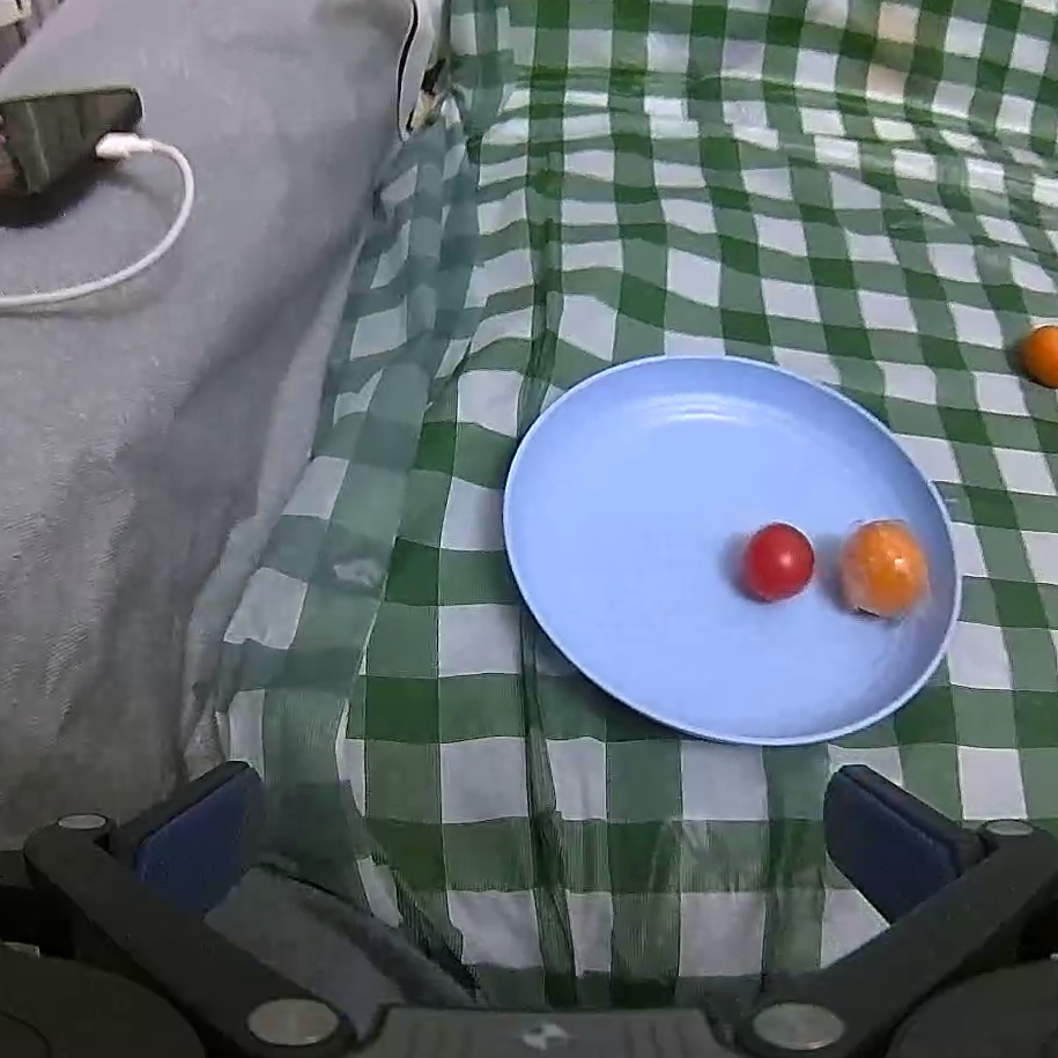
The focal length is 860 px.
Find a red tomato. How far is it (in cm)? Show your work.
Position in the image: (777, 567)
Edge pixels: (778, 523), (778, 600)
Size in pixels = 600 - 523 = 77 px
Real size ≈ 3.1 cm
Depth = focal length × real size / size in pixels = 860 × 3.1 / 77 = 34.6 cm
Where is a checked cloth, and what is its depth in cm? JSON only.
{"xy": [848, 91], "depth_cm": 59.9}
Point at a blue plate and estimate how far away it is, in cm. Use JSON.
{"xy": [642, 483], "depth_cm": 38.3}
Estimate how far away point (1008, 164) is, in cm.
56.3
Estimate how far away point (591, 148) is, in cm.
53.7
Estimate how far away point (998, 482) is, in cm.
40.5
